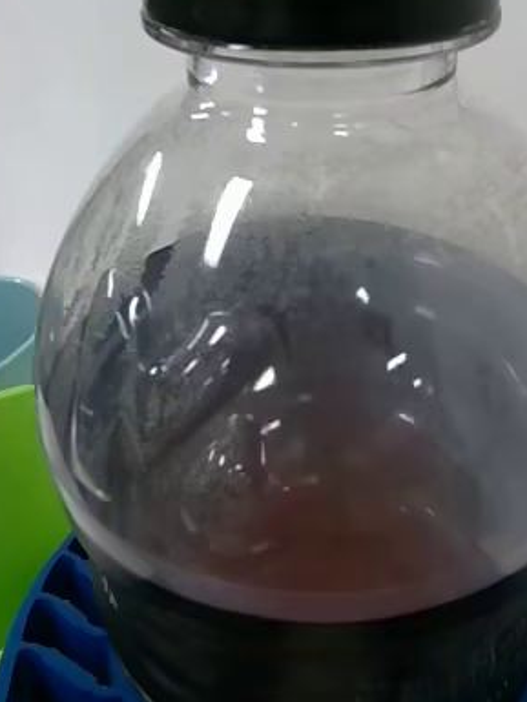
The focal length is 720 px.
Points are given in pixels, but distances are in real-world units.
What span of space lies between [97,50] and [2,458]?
11.20 inches

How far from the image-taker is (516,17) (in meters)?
0.237

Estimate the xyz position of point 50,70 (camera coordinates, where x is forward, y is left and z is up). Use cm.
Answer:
(56.5, 17.1, 22.5)

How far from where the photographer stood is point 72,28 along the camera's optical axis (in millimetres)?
507

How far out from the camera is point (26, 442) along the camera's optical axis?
393 mm

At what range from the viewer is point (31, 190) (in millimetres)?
730

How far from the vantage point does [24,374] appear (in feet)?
1.355

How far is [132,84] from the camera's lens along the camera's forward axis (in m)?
0.477

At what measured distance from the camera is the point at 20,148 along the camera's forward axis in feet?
2.297

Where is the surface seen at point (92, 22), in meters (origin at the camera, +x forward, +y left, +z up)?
(0.479, 0.118, 0.225)

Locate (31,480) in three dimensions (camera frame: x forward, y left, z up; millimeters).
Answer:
(404, 124, -68)

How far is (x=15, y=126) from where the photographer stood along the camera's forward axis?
2.249 feet

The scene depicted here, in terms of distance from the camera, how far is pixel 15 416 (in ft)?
1.258
